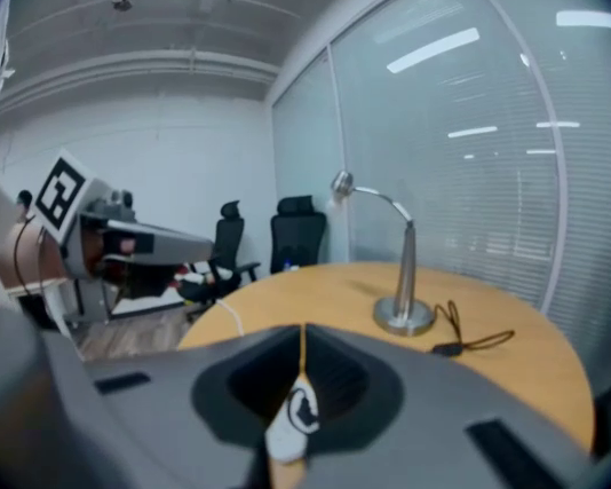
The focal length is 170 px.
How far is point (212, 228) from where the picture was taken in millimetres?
1812

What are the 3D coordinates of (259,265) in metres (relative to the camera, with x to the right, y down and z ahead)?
(-0.378, 0.169, 1.369)

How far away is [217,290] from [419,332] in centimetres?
154.1

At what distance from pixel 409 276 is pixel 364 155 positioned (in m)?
0.848

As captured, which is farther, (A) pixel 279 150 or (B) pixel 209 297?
(A) pixel 279 150

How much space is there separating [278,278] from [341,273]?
280mm

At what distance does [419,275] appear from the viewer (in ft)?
2.149

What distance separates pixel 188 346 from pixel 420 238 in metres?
0.973

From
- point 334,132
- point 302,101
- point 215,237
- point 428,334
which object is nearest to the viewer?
point 428,334

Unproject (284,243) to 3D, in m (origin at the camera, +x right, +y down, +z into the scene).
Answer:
(-0.181, -0.010, 1.457)

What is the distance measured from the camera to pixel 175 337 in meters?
1.233

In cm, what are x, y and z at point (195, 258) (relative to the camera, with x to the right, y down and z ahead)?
(-11.1, 1.4, 15.4)

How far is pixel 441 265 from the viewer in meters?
0.682

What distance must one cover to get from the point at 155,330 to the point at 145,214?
120.4 centimetres

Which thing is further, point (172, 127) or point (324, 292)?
point (172, 127)

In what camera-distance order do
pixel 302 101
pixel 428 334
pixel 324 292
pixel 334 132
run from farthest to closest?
pixel 302 101, pixel 334 132, pixel 324 292, pixel 428 334

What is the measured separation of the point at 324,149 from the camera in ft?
3.953

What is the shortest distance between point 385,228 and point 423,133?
0.527 m

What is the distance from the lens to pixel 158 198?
4.823ft

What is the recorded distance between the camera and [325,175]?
1.254m

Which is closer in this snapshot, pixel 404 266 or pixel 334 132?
pixel 404 266

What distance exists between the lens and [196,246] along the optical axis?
15.2cm

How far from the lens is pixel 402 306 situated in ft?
1.185
